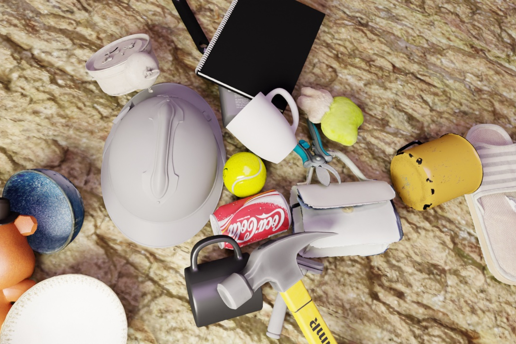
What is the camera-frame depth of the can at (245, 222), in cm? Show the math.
Edge pixels: (213, 233), (289, 206)
Physical span parallel to the image plane ≈ 11.5 cm
Span in pixels = √((289 − 213)² + (233 − 206)²) = 81 px
Focal length ≈ 440 px
Depth = focal length × physical span ÷ span in pixels = 440 × 11.5 ÷ 81 = 62.5 cm
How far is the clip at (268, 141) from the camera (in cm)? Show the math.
Edge pixels: (247, 147), (293, 147)
Physical span parallel to the image plane ≈ 7.2 cm
Span in pixels = 293 − 247 = 46 px
Depth = focal length × physical span ÷ span in pixels = 440 × 7.2 ÷ 46 = 68.9 cm
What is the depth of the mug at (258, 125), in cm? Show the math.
Edge pixels: (292, 97), (245, 146)
Physical span parallel to the image plane ≈ 9.9 cm
Span in pixels = √((292 − 245)² + (146 − 97)²) = 68 px
Depth = focal length × physical span ÷ span in pixels = 440 × 9.9 ÷ 68 = 64.1 cm
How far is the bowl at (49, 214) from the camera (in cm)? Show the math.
Edge pixels: (21, 170), (64, 248)
Physical span parallel to the image plane ≈ 11.8 cm
Span in pixels = √((64 − 21)² + (248 − 170)²) = 89 px
Depth = focal length × physical span ÷ span in pixels = 440 × 11.8 ÷ 89 = 58.3 cm
